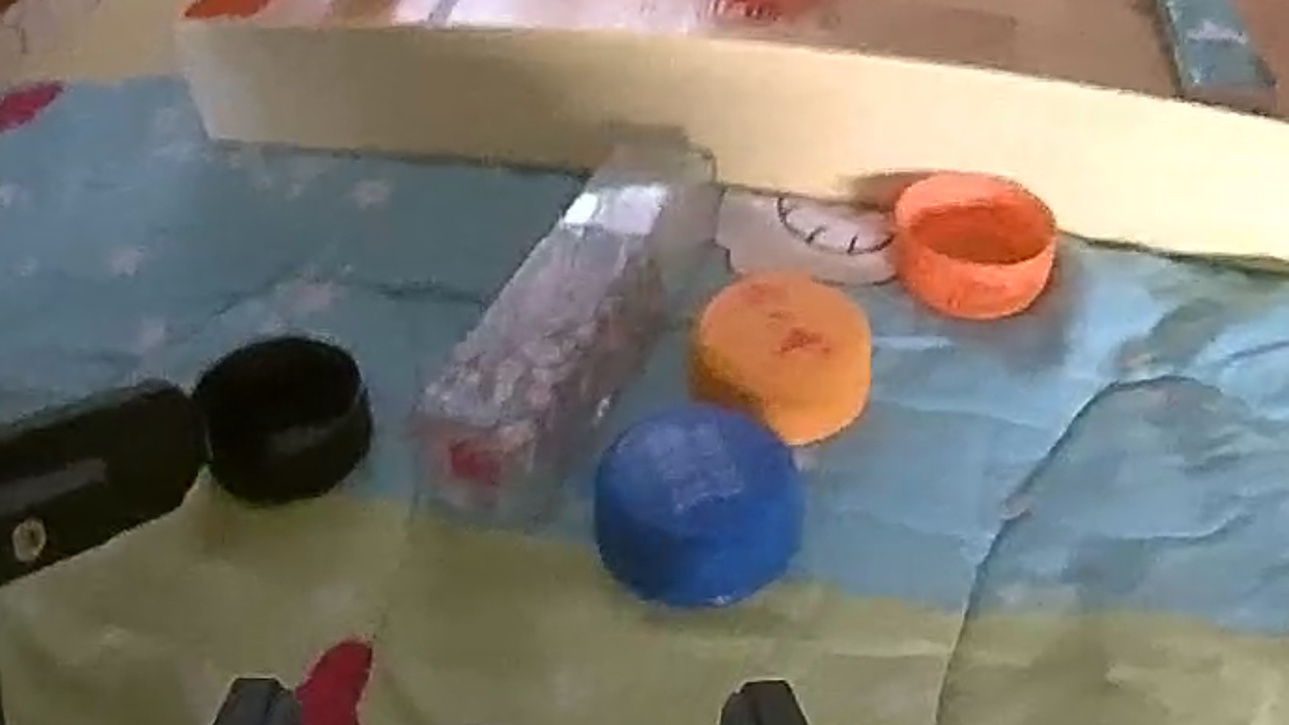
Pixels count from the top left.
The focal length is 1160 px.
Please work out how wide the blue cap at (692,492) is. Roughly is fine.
3 cm
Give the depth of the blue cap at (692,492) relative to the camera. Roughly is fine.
16 cm
